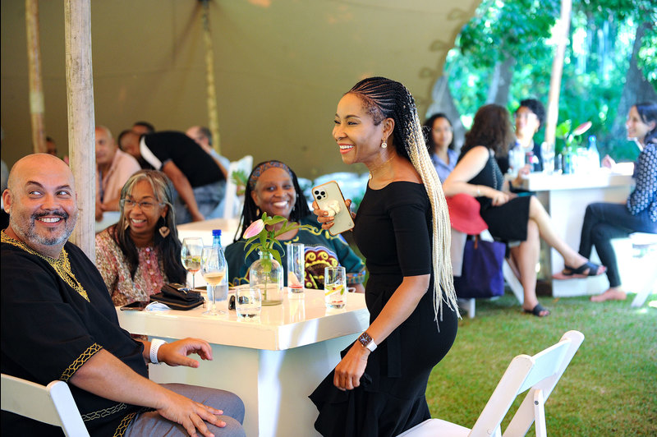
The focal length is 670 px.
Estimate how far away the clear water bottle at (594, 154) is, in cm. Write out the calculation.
Endpoints: (591, 135), (595, 169)
Actual size ~ 31.6 cm
Apparent size = sqrt((595 - 591)**2 + (169 - 135)**2) = 34 px
Distance from the camera = focal length * actual size / apparent size = 670 * 31.6 / 34 = 622.7 cm
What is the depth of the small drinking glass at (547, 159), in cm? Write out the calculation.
Endpoints: (546, 141), (550, 174)
Actual size ~ 29.2 cm
Apparent size = sqrt((550 - 546)**2 + (174 - 141)**2) = 33 px
Distance from the camera = focal length * actual size / apparent size = 670 * 29.2 / 33 = 592.8 cm
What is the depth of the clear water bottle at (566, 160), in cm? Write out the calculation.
Endpoints: (567, 147), (567, 174)
Actual size ~ 24.7 cm
Apparent size = 174 - 147 = 27 px
Distance from the camera = focal length * actual size / apparent size = 670 * 24.7 / 27 = 612.9 cm
